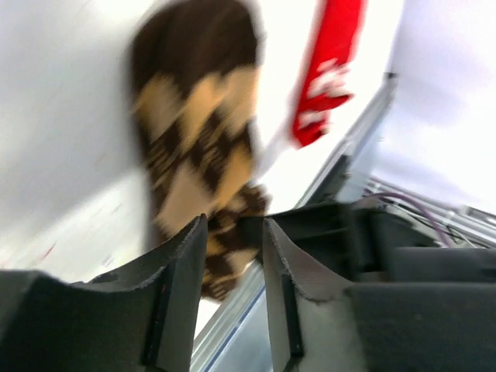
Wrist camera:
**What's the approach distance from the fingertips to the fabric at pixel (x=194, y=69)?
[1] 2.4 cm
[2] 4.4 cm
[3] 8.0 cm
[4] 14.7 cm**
[2] 4.4 cm

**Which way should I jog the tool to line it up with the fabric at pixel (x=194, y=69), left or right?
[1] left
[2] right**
[1] left

